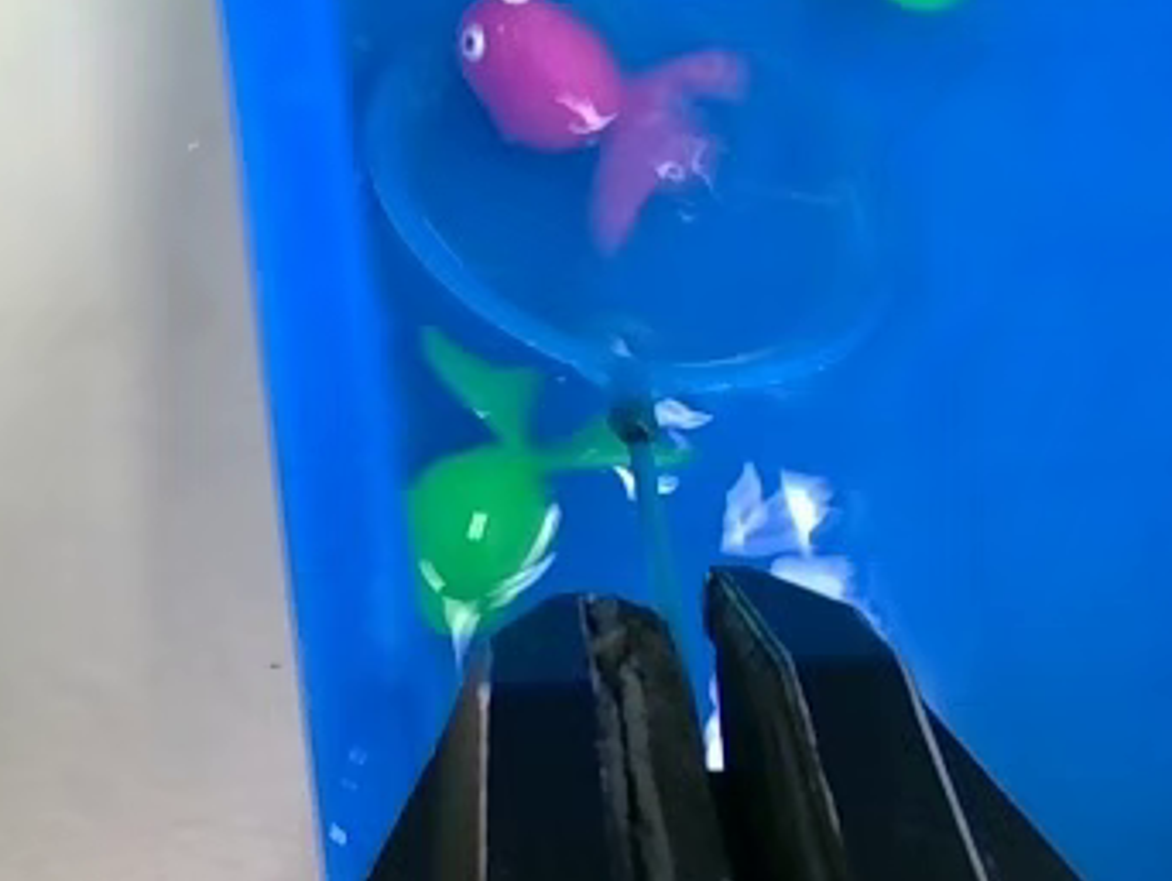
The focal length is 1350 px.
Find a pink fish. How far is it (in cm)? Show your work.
Location: (546, 80)
Endpoints: (474, 90), (716, 168)
Size in the image = √((716 - 474)² + (168 - 90)²) = 254 px
True size ≈ 3.3 cm
Depth = focal length × true size / size in the image = 1350 × 3.3 / 254 = 17.5 cm
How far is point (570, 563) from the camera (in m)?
0.165
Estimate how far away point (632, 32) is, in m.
0.182
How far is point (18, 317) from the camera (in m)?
0.188
